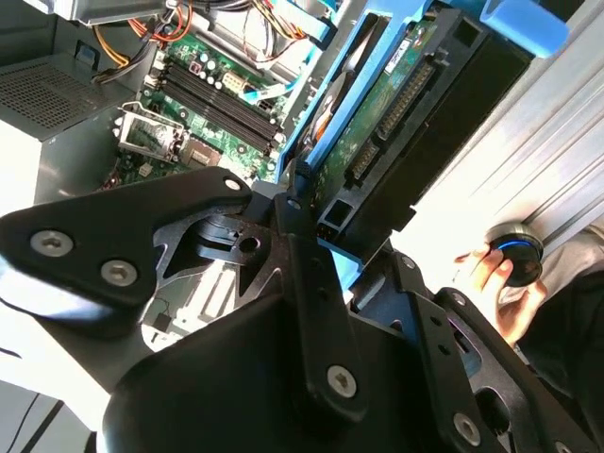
more distant of the surface at (x=312, y=224) / the surface at (x=126, y=299)	The surface at (x=312, y=224).
the surface at (x=455, y=109) → the surface at (x=507, y=240) length	396 mm.
measured depth of the surface at (x=117, y=345)	67 mm.
the surface at (x=455, y=109) z-depth	100 mm.
the surface at (x=226, y=228) depth value	113 mm.
lens-to-surface at (x=99, y=72) distance	411 mm.
measured depth of the surface at (x=507, y=240)	438 mm.
